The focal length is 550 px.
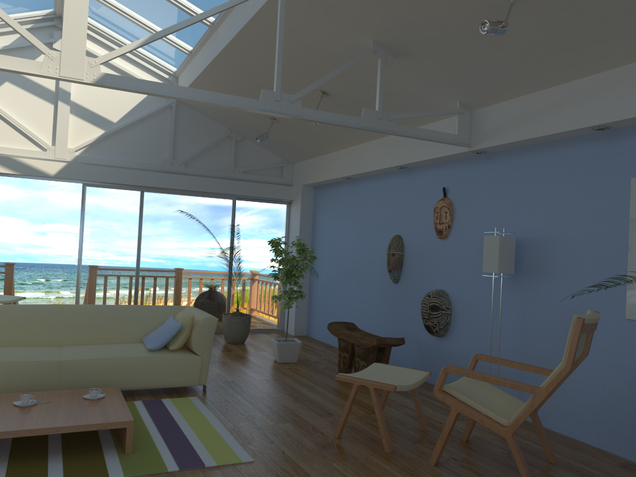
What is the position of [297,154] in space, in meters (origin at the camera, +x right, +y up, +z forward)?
(-0.29, 1.20, 7.88)

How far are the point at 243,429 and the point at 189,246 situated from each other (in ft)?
14.1

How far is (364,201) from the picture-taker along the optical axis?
22.3ft

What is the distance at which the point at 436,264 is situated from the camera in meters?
5.47

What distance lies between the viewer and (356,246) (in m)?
6.92

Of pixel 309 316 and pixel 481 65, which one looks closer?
pixel 481 65

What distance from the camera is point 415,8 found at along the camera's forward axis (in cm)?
382

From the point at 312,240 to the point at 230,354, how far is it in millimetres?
2369

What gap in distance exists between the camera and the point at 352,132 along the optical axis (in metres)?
6.34

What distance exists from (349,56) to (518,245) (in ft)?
7.05

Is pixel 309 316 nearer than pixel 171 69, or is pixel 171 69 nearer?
pixel 171 69

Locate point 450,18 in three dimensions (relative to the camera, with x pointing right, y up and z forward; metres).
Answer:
(0.91, 1.51, 3.78)

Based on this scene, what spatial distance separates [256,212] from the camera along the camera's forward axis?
8.21 metres

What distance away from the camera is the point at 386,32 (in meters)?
4.22

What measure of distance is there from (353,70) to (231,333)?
12.1ft

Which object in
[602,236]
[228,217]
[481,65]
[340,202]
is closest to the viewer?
[602,236]

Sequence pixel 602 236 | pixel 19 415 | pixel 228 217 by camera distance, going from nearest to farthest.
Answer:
pixel 19 415 < pixel 602 236 < pixel 228 217

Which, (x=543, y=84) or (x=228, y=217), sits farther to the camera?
(x=228, y=217)

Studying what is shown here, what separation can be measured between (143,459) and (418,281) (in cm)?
339

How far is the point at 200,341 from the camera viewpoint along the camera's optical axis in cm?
466

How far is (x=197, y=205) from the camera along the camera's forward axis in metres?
7.77

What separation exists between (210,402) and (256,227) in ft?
13.4

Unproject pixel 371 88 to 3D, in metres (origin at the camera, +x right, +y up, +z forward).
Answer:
(0.50, 1.41, 5.16)
